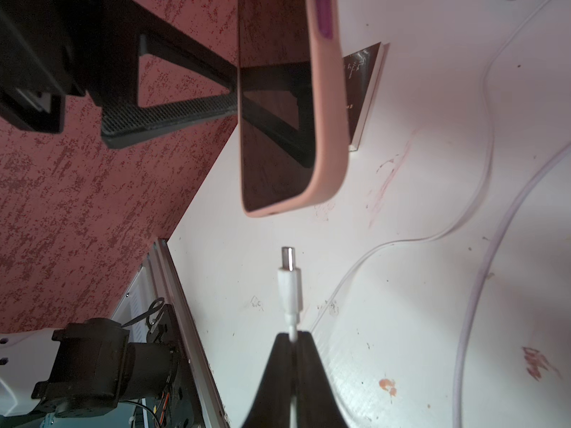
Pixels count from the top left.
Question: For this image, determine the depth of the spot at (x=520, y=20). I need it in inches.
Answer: The depth is 8.6 in.

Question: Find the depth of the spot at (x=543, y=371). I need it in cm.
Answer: It's roughly 13.9 cm from the lens.

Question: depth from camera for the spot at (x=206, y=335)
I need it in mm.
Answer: Roughly 353 mm from the viewpoint.

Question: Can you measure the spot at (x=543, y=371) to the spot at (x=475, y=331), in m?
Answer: Just about 0.034 m.

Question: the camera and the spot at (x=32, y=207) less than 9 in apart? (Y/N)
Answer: N

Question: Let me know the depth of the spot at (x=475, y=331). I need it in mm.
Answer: Approximately 164 mm.

